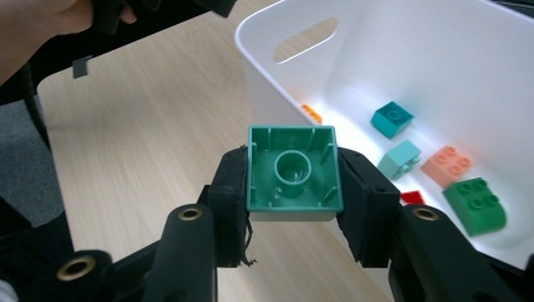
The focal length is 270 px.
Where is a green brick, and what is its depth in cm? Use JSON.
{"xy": [476, 205], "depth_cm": 24.6}
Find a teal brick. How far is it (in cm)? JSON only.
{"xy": [392, 118], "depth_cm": 30.6}
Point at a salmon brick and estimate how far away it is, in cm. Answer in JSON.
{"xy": [446, 165], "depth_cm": 27.2}
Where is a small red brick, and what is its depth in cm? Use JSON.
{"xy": [413, 196], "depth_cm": 25.6}
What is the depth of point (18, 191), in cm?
108.2
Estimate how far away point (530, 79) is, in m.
0.212
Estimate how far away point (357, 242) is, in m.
0.079
